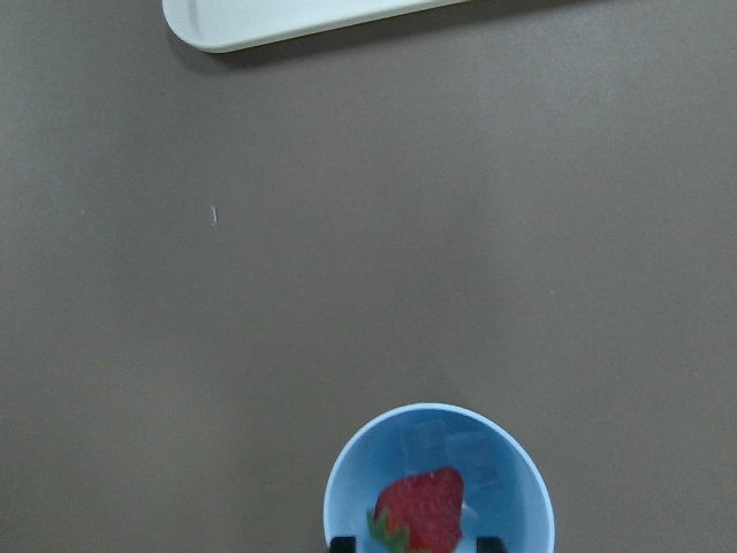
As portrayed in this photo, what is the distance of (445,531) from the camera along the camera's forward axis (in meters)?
0.211

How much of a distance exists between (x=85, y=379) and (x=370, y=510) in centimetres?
17.8

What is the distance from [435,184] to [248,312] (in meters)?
0.120

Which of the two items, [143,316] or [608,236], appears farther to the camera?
[143,316]

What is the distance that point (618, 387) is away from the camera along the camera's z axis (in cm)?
25.1

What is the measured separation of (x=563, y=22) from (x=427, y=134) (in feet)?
0.296

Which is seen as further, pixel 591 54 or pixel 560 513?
pixel 591 54

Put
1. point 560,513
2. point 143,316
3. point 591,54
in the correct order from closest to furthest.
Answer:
1. point 560,513
2. point 591,54
3. point 143,316

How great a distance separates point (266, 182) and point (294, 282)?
5.8 centimetres

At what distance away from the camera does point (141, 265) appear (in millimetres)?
298

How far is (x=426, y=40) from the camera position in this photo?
0.286 m

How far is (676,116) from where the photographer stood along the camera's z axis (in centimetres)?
26.1

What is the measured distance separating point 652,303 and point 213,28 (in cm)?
27.6

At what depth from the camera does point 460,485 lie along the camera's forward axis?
0.742ft

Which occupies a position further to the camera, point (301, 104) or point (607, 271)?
point (301, 104)

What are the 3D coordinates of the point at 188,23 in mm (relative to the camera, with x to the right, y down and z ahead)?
(-105, -145, 306)

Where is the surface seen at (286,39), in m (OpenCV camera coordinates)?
(-0.047, -0.132, 0.300)

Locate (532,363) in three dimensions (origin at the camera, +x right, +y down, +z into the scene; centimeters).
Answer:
(7.9, 4.3, 25.8)

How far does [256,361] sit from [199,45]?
0.586 feet

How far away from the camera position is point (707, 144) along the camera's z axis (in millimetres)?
257

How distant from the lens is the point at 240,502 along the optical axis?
0.896 feet

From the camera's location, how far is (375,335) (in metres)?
0.272

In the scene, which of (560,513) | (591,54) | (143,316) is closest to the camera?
(560,513)
